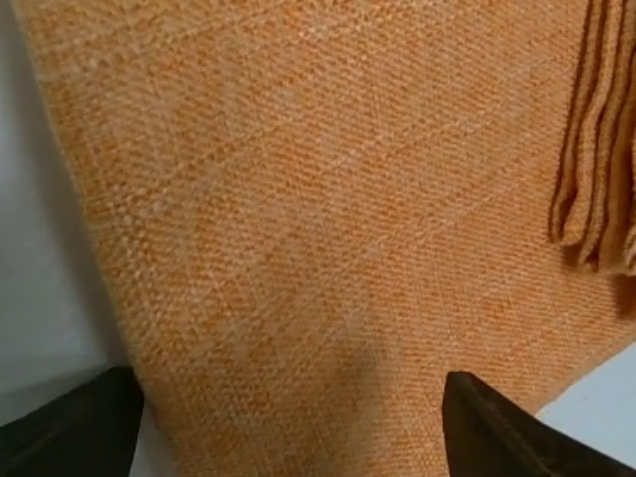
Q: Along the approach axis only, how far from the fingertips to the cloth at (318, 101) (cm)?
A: 4.5
